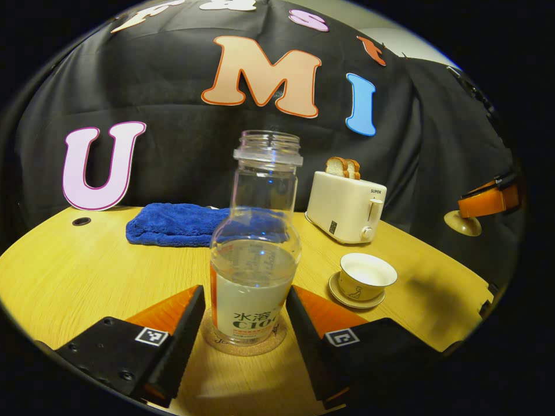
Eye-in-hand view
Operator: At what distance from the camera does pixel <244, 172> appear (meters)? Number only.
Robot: 0.090
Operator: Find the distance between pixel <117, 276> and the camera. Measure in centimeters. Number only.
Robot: 15.8
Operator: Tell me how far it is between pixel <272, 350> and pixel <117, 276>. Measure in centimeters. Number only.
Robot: 21.3
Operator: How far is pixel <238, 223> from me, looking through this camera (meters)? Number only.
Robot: 0.095
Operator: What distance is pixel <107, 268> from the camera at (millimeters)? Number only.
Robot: 162
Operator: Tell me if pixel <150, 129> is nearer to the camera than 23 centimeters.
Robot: No
